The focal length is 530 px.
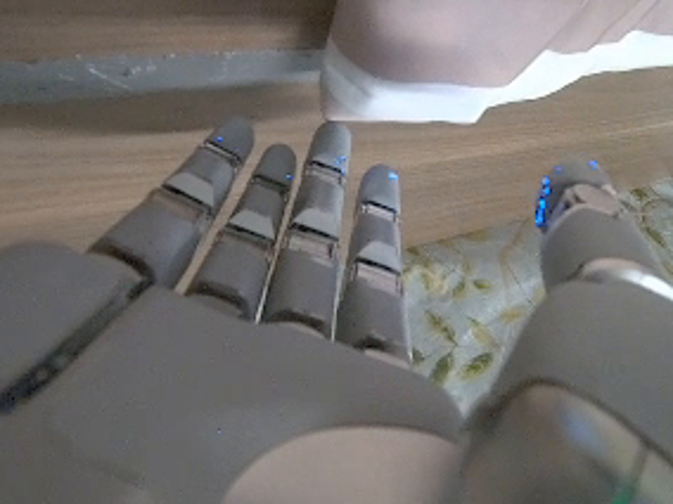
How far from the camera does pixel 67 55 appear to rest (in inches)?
6.01

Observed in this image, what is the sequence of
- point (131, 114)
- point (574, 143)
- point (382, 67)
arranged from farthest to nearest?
point (574, 143)
point (131, 114)
point (382, 67)

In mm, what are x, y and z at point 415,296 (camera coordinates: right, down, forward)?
(72, 37, 484)

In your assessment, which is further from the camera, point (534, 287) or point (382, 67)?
point (534, 287)

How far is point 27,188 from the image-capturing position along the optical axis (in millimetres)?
204

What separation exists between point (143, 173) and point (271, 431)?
0.606ft

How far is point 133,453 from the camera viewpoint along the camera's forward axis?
0.058m

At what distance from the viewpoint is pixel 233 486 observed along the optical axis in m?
0.058

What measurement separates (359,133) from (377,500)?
21.8cm

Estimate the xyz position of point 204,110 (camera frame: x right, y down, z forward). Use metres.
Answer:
(-0.051, -0.051, 0.201)

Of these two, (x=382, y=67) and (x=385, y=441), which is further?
(x=382, y=67)

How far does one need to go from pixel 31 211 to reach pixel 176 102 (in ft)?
0.270

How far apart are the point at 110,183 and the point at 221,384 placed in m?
0.180

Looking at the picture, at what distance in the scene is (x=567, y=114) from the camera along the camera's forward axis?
1.130ft

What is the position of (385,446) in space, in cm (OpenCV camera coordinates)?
(0.6, 2.1, 6.4)

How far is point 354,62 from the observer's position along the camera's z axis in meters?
0.165

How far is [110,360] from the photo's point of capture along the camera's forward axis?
6.5 centimetres

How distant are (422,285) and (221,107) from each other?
32.4cm

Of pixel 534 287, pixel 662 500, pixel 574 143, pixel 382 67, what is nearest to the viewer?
pixel 662 500

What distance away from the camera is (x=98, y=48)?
6.11 inches

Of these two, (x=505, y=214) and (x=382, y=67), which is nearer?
(x=382, y=67)

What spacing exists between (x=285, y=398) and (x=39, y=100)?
0.146 meters

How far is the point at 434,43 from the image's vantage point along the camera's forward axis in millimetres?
159
